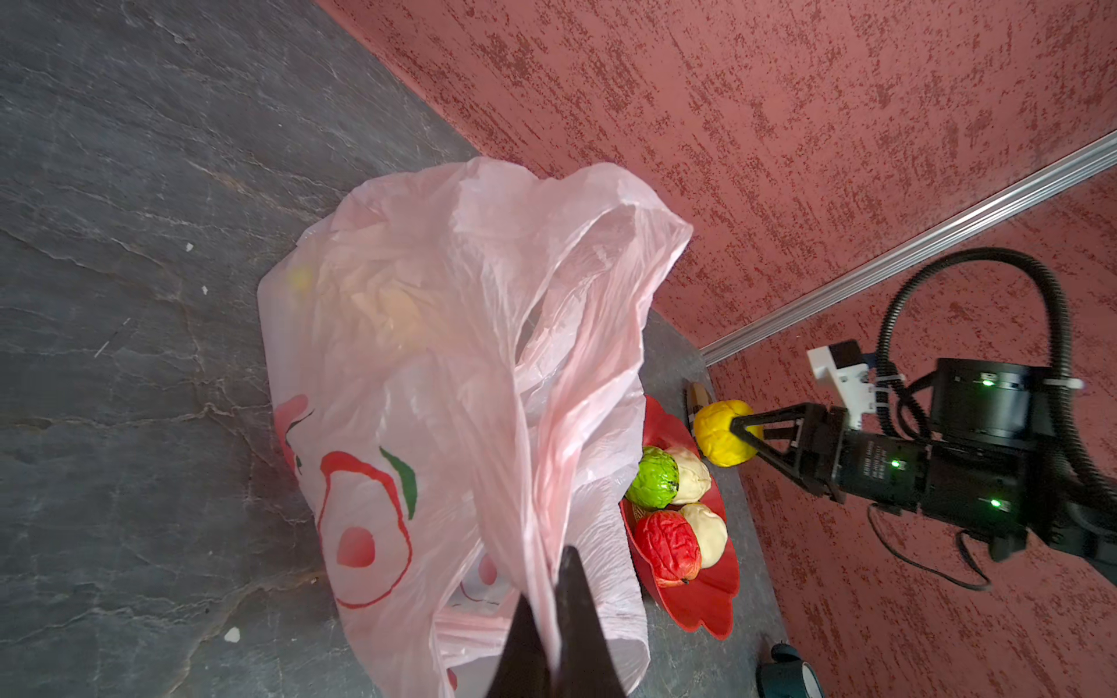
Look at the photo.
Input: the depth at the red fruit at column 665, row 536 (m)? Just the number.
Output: 0.42
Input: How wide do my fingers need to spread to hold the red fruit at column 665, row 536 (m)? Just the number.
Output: 0.06
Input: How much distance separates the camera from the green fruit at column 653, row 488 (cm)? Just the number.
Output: 44
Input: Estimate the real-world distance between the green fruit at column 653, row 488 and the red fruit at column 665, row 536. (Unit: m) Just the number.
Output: 0.05
